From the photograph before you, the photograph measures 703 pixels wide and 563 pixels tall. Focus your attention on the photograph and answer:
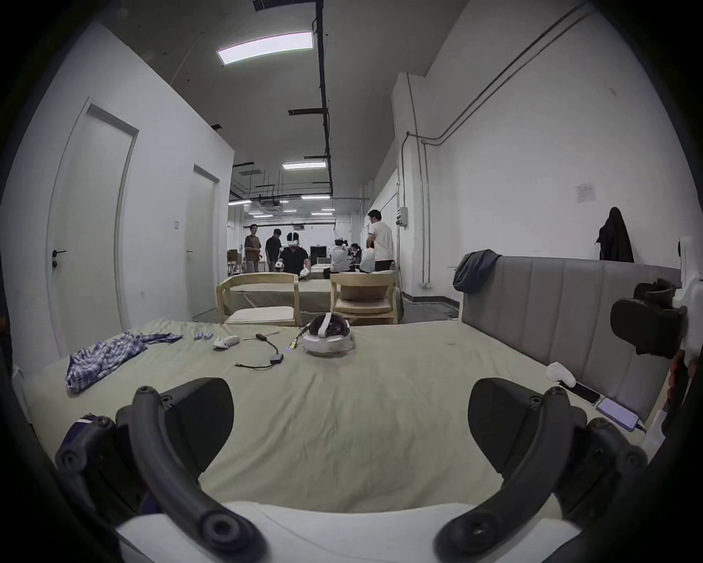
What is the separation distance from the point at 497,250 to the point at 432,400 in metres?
2.555

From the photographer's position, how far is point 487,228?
2.427m

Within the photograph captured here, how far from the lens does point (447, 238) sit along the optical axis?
358.1cm

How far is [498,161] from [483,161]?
349mm

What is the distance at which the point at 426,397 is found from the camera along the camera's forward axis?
0.459m

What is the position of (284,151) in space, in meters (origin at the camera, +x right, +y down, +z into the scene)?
(-2.451, -4.757, 6.383)

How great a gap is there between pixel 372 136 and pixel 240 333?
6.987 meters

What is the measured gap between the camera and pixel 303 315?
6.749ft

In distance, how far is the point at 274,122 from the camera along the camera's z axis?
484.0cm

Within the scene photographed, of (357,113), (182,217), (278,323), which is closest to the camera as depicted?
(278,323)

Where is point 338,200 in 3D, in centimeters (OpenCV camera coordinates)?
(-49.0, -303.5, 737.1)

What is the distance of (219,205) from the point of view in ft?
10.116

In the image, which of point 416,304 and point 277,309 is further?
point 416,304

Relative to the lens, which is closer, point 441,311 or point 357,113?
point 441,311

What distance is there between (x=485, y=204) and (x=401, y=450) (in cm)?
307.7

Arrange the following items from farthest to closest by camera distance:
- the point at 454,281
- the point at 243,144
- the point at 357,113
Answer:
the point at 243,144 → the point at 357,113 → the point at 454,281

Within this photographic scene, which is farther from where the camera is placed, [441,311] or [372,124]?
[372,124]

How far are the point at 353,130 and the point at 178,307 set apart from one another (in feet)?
21.236

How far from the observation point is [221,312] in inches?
45.18

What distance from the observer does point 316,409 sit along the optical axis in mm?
428

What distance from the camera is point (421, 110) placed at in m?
3.309

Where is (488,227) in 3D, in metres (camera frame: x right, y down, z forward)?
(1.868, -0.748, 2.390)

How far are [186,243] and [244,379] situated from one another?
2.861 metres
